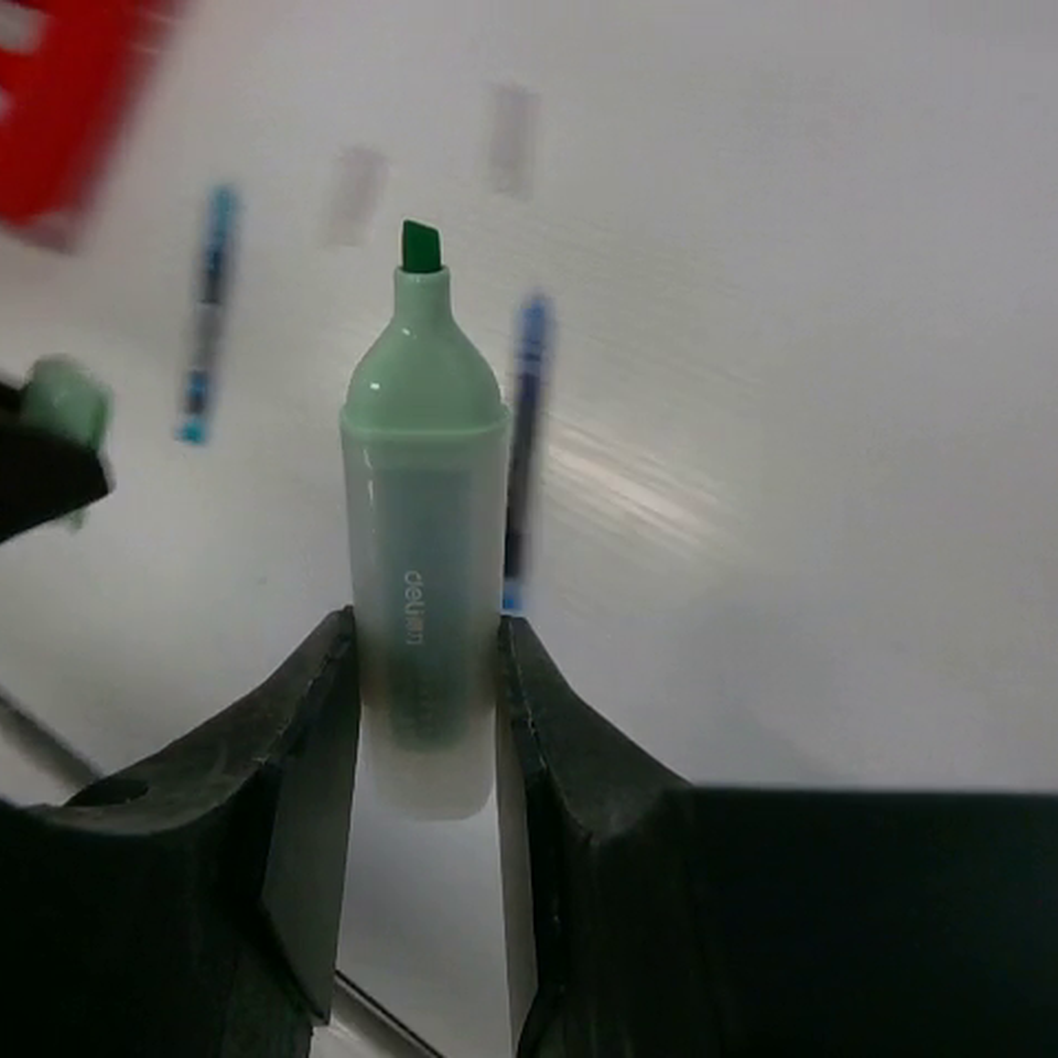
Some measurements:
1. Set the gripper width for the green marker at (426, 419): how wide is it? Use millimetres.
23 millimeters
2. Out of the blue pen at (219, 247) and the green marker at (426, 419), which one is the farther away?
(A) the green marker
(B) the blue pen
(B) the blue pen
